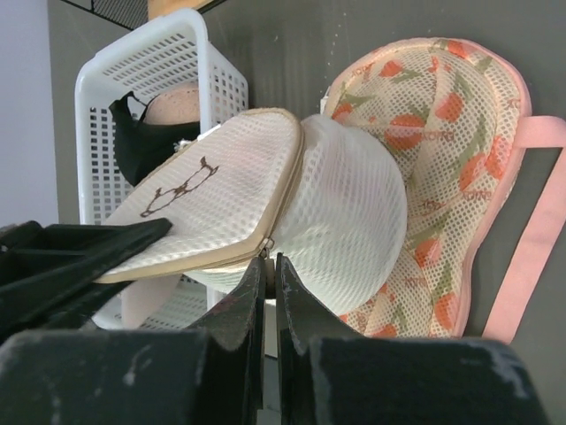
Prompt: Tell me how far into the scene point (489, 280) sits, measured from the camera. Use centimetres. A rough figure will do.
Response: ~28 cm

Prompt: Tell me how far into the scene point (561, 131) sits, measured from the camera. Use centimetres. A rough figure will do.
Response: ~22 cm

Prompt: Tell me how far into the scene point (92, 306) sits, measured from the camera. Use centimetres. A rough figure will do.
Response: ~16 cm

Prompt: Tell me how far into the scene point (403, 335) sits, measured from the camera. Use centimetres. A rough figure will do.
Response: ~28 cm

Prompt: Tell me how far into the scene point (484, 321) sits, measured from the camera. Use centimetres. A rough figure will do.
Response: ~28 cm

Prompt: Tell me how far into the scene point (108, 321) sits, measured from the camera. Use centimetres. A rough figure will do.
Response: ~44 cm

